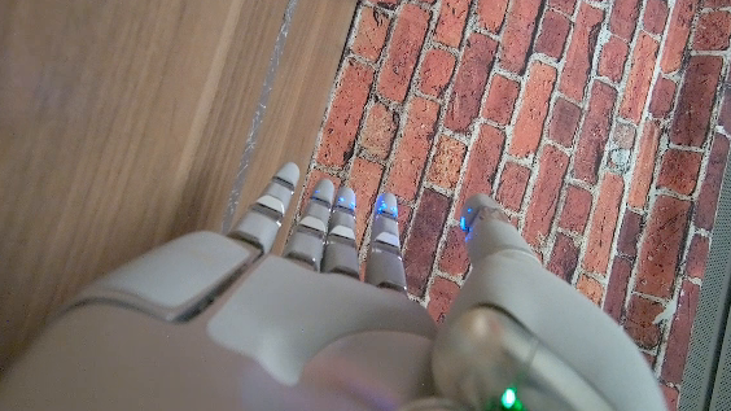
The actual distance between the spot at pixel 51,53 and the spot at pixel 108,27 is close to 23 millimetres.
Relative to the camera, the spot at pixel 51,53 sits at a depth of 97 millimetres.
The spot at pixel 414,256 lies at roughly 526 millimetres from the camera.
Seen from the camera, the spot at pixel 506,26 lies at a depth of 552 millimetres.
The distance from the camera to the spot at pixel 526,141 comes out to 546 millimetres.
